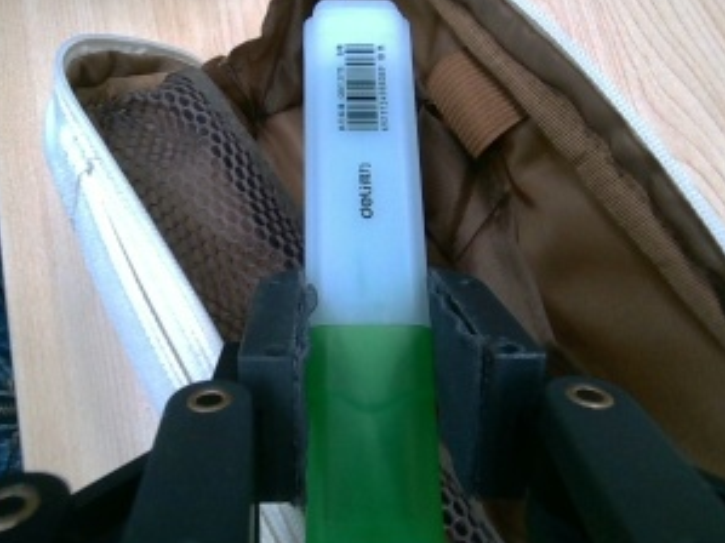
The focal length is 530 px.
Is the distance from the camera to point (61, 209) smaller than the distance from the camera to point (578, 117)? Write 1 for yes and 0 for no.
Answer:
0
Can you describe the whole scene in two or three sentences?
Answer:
A black gripper holds a highlighter with a pale, translucent upper part and a green lower part. Behind it, an open pouch with a brown lining, a mesh pocket and a white zipper edge rests on a light wood-grain surface.
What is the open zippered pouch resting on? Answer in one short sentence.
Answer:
The pouch is on a light wood-grain surface.
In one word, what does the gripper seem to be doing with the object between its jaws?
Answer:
Holding
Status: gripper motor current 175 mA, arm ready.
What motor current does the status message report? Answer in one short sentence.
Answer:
The gripper motor current is 175 mA.
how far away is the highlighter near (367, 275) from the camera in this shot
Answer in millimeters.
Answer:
94 millimetres
